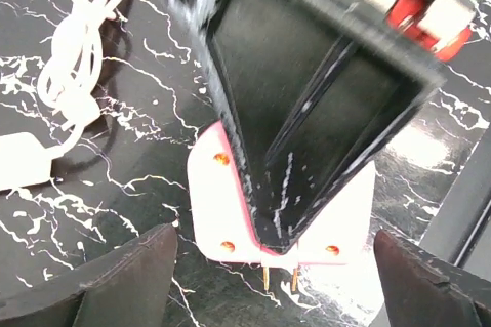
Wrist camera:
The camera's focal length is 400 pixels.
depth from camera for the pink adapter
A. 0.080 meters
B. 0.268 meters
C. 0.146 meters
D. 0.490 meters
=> C. 0.146 meters
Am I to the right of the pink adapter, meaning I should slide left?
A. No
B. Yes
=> A. No
